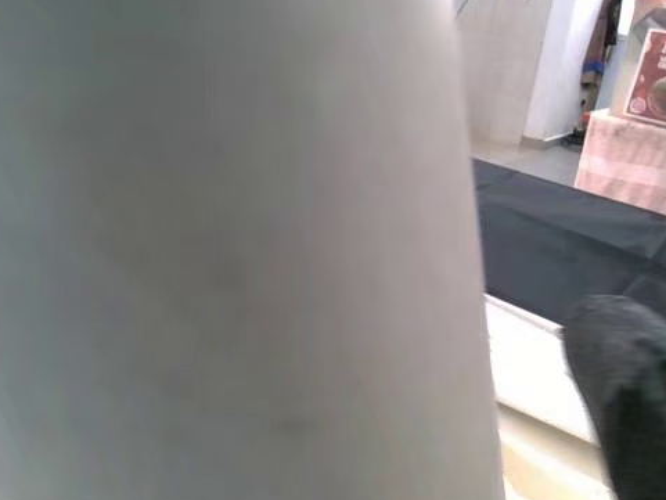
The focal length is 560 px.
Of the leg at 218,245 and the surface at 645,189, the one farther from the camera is the surface at 645,189.
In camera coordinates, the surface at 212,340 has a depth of 59 mm.
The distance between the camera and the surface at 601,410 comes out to 73 mm.
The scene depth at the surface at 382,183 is 60 mm.
